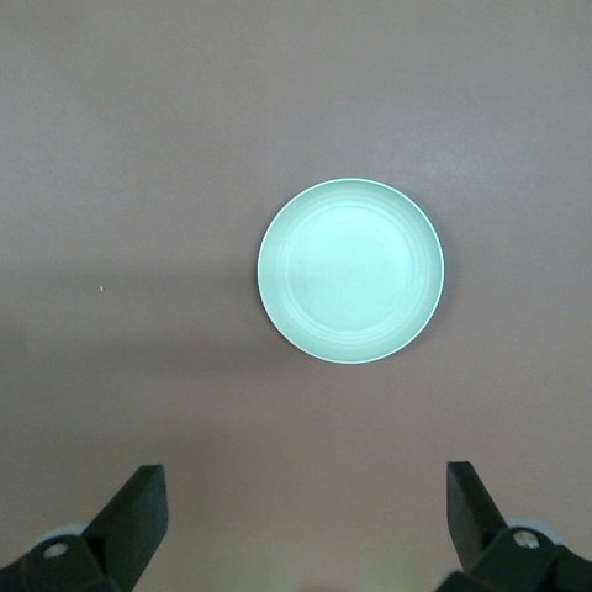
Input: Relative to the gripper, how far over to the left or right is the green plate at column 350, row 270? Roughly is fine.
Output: right 3 cm
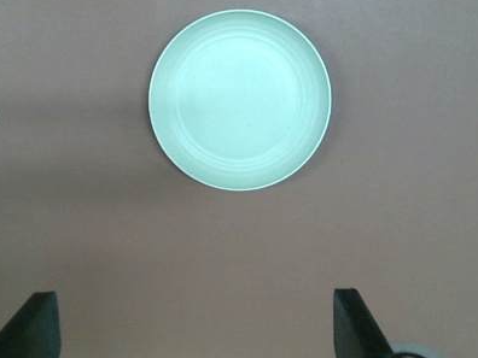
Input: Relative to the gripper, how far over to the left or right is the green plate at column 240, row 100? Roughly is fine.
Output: right 3 cm
